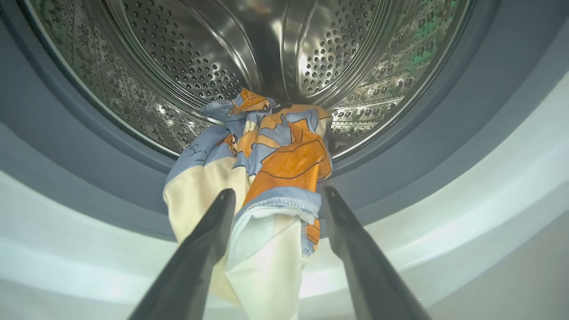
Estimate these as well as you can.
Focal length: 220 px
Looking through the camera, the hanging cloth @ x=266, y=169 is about 0.179 m away.
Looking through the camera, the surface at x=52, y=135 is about 0.117 m away.
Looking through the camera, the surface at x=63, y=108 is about 0.132 m away.
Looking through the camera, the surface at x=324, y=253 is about 0.205 m away.
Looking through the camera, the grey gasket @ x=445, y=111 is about 0.161 m away.
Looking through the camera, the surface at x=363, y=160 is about 0.210 m away.
